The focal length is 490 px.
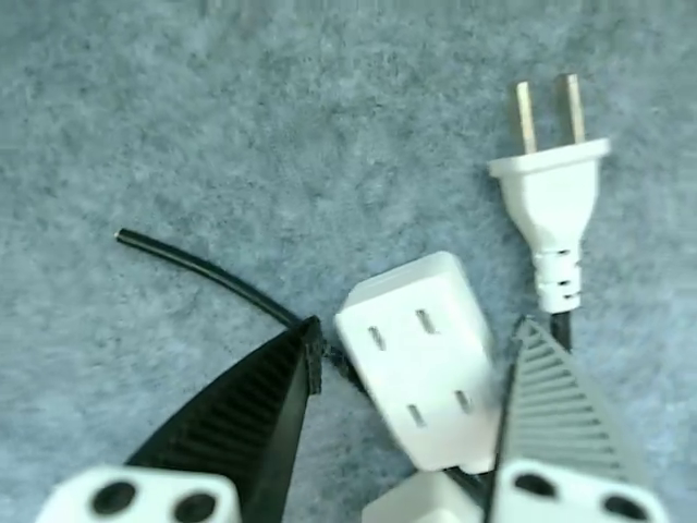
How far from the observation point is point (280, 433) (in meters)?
0.098

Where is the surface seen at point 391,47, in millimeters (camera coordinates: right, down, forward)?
(10, -51, 117)

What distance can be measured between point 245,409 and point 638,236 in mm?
104

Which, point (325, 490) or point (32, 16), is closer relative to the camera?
point (32, 16)

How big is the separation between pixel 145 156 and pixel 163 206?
1.3cm

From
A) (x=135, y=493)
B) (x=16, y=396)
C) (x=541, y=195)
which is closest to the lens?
(x=135, y=493)

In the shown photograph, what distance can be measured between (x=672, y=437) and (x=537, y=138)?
0.306 ft

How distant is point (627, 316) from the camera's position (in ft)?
0.429

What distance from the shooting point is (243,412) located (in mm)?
98

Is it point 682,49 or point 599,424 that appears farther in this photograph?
point 682,49

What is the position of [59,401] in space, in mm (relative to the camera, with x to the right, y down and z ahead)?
(-85, 40, 145)

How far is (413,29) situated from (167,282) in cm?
9.0

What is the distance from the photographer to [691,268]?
0.416ft

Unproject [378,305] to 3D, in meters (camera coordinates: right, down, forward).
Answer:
(0.007, 0.010, 0.117)

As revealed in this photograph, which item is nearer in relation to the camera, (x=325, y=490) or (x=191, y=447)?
(x=191, y=447)

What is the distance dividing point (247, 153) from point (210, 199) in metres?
0.016

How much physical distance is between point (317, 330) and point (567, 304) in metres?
0.063

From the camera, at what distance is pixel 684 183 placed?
122 mm

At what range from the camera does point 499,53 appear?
0.381 feet

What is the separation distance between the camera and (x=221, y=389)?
0.102 m

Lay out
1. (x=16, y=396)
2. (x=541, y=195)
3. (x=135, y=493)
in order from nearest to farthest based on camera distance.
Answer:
(x=135, y=493) → (x=541, y=195) → (x=16, y=396)

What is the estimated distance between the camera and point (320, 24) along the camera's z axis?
11.6 cm

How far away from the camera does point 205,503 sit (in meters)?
0.073
